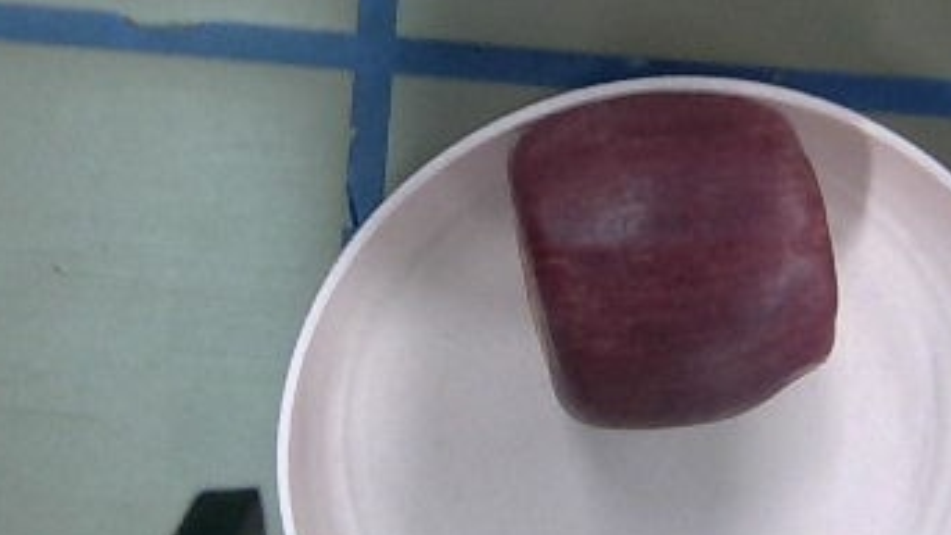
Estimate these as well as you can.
Query: the move, not forward, that aims the claw at the apple seen at x=677, y=261 in cm? A rough figure will do. Reply in plain English. It may not be in the frame, in which case answer skip.
Result: Correction is 1cm right and 1cm up.
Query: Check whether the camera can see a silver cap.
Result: No
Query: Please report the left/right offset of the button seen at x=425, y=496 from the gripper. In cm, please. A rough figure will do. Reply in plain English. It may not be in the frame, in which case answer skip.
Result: skip
